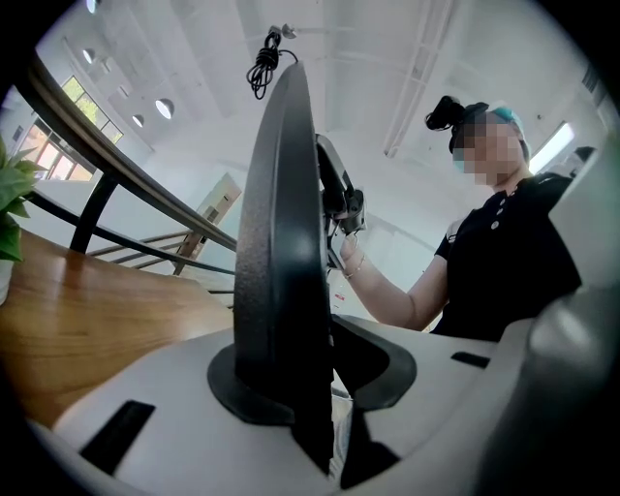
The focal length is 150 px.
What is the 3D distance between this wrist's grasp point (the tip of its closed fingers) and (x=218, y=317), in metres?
0.541

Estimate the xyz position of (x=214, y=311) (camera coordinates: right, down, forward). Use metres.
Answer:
(-0.373, 0.265, 0.483)

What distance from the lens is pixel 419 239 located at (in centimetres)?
186.3

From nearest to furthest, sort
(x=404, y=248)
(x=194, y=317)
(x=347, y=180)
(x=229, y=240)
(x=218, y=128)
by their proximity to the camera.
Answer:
(x=347, y=180)
(x=194, y=317)
(x=229, y=240)
(x=404, y=248)
(x=218, y=128)

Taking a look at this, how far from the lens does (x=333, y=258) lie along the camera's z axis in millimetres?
200

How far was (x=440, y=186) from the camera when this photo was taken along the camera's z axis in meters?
1.940

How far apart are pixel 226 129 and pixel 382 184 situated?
142.94 inches

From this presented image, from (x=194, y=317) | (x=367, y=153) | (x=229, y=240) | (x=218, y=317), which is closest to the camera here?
(x=194, y=317)

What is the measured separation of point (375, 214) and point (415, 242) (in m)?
0.725

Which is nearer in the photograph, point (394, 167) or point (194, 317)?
point (194, 317)

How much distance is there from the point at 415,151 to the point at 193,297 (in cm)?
320.7

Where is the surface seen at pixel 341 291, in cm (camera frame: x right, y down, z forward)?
(64.1, 95.6, 284.2)

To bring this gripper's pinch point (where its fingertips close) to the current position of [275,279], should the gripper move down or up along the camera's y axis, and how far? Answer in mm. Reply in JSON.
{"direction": "up", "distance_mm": 40}

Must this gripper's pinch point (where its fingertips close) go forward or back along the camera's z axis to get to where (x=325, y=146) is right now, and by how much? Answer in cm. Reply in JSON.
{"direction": "forward", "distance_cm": 4.2}

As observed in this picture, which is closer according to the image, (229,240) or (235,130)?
(229,240)

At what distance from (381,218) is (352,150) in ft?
4.405

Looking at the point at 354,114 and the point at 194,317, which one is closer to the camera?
the point at 194,317

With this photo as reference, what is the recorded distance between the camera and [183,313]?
1.119 ft

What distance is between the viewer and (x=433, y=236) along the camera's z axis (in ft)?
6.071

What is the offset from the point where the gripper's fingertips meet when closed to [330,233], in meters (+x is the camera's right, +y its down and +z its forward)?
(0.020, -0.067, 0.082)

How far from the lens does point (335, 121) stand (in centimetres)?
226.1

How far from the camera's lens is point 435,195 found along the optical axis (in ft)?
6.360

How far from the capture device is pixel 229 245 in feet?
2.915

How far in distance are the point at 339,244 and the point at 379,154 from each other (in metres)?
2.806

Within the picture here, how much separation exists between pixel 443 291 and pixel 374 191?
2170mm

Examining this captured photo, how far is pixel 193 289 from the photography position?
0.527 m

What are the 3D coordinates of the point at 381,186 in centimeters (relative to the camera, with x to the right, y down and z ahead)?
(113.3, -91.6, 209.9)
